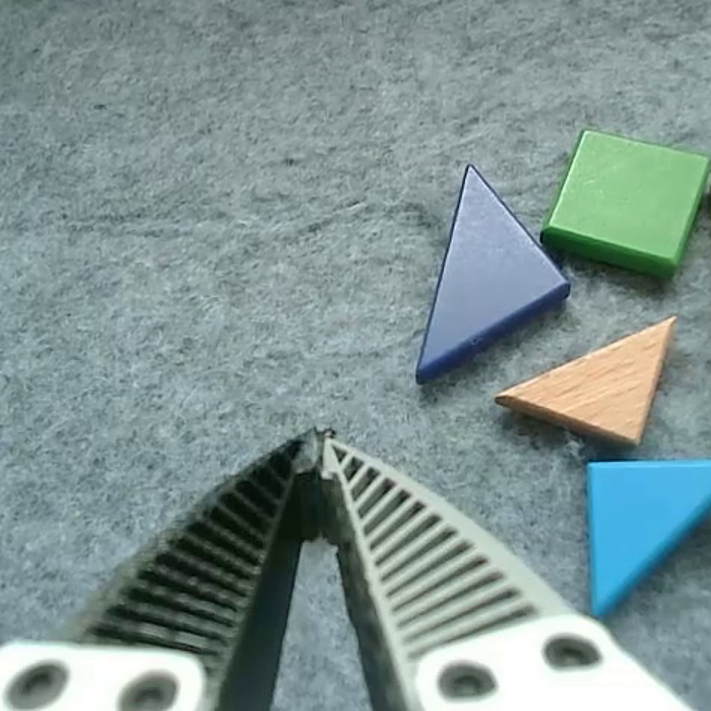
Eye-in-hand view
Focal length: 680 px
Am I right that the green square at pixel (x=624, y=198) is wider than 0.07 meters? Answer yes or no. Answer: No
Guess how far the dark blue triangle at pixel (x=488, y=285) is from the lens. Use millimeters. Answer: 175 millimeters
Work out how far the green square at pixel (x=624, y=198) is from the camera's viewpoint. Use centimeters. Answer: 18 centimeters
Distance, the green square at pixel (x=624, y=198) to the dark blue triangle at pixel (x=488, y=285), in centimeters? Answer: 4 centimeters
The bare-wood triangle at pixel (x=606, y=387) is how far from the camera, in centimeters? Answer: 16 centimeters
